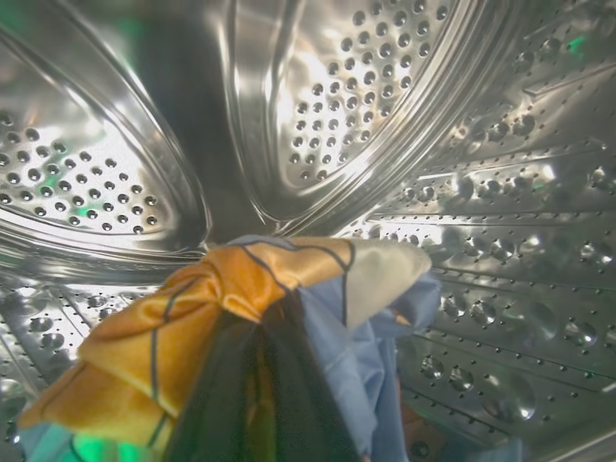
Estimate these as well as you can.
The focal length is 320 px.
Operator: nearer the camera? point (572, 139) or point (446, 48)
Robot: point (572, 139)
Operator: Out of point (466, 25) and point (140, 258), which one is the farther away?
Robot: point (140, 258)
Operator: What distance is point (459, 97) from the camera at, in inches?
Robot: 9.9
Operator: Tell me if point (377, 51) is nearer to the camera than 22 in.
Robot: yep
